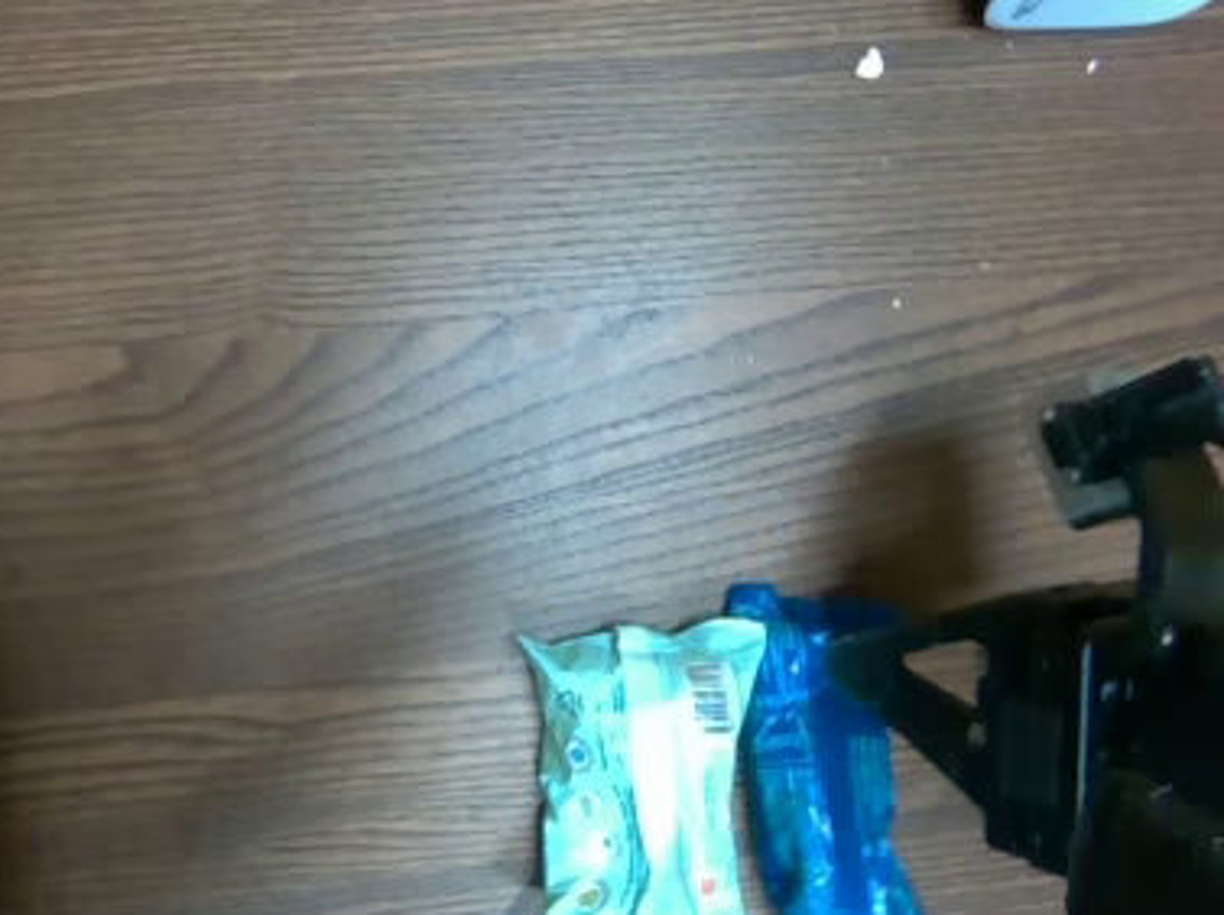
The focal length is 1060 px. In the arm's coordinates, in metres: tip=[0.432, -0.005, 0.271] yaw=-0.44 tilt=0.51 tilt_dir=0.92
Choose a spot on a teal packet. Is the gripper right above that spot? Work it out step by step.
Teal packet: at (644, 692)
Going straight down, the gripper lands at: (406, 582)
Gap right in the image: about 0.079 m
Gap up in the image: about -0.035 m
Image right, in the arm's axes = (cos(yaw), sin(yaw)) = (cos(-0.44), sin(-0.44)) = (0.905, -0.426)
Image up, in the arm's axes = (-sin(yaw), cos(yaw)) = (0.426, 0.905)
Move = gap right * image right + gap up * image up = 0.079 * (0.905, -0.426) + (-0.035) * (0.426, 0.905) = (0.057, -0.065) m
New position = tip + move = (0.432, -0.005) + (0.057, -0.065) = (0.489, -0.070) m
Length of the move = sqrt(0.057^2 + (-0.065)^2) = 0.086 m
Lined up (within 0.02 m)? 0.086 >= 0.02, so no
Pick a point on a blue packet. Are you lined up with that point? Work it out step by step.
Blue packet: at (816, 751)
Going straight down, the gripper lands at: (406, 582)
Gap right in the image: about 0.137 m
Gap up in the image: about -0.054 m
Image right, in the arm's axes = (cos(yaw), sin(yaw)) = (cos(-0.44), sin(-0.44)) = (0.905, -0.426)
Image up, in the arm's axes = (-sin(yaw), cos(yaw)) = (0.426, 0.905)
Move = gap right * image right + gap up * image up = 0.137 * (0.905, -0.426) + (-0.054) * (0.426, 0.905) = (0.101, -0.107) m
New position = tip + move = (0.432, -0.005) + (0.101, -0.107) = (0.533, -0.112) m
Length of the move = sqrt(0.101^2 + (-0.107)^2) = 0.147 m
Lined up (within 0.02 m)? 0.147 >= 0.02, so no
